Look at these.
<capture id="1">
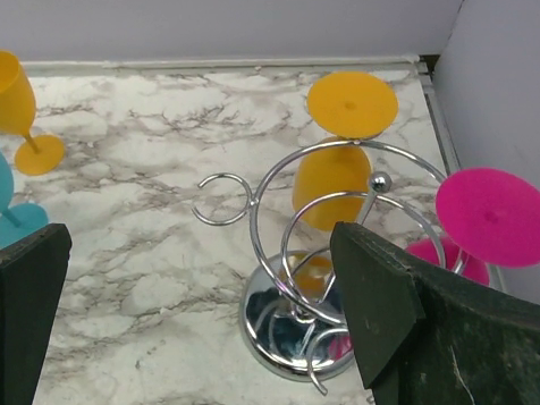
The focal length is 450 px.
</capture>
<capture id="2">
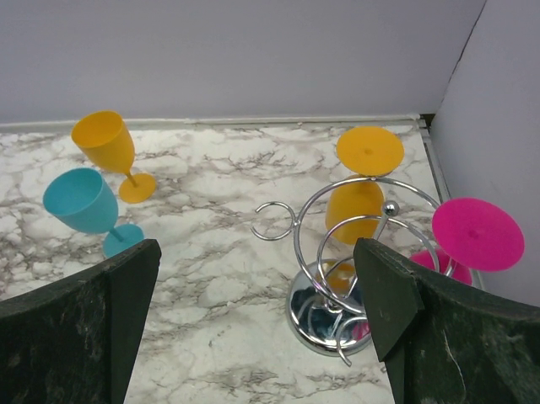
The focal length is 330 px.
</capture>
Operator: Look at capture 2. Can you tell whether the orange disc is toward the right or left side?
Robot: Right.
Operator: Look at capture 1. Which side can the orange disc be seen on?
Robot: Right.
